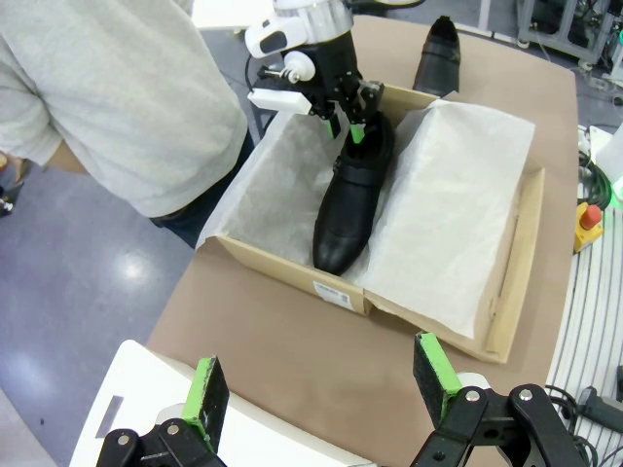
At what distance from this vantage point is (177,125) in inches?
22.90

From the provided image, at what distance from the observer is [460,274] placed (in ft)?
1.45

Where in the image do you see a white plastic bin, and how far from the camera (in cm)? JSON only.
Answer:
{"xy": [147, 389], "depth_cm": 48.4}

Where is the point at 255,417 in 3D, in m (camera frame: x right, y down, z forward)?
(-0.063, 0.199, 0.357)

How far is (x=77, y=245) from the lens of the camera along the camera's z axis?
1927mm

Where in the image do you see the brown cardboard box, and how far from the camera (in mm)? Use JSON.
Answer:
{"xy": [282, 268], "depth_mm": 454}

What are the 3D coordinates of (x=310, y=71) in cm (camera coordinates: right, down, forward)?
(-0.2, -18.8, 36.5)

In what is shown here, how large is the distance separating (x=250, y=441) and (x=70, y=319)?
1857mm

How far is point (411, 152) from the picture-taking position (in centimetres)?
47.1

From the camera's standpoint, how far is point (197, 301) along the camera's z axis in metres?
0.56

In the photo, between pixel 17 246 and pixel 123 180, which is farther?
pixel 17 246

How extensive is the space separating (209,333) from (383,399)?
28.1 centimetres

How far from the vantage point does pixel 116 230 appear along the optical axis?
1.90m

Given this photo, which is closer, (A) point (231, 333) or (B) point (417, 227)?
(B) point (417, 227)

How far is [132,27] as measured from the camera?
1.392ft

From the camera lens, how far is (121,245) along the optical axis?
1.85m

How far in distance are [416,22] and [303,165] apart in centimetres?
224.1

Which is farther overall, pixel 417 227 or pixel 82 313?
pixel 82 313

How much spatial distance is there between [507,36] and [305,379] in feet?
8.54
